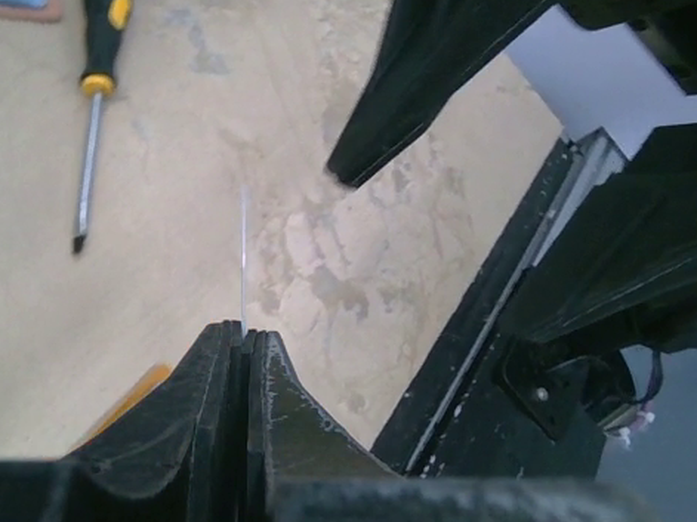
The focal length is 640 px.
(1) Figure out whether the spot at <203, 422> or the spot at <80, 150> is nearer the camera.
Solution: The nearer one is the spot at <203, 422>.
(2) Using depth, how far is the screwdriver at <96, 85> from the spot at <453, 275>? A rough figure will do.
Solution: approx 29 cm
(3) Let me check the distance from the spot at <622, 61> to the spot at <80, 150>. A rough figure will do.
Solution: I get 57 cm.
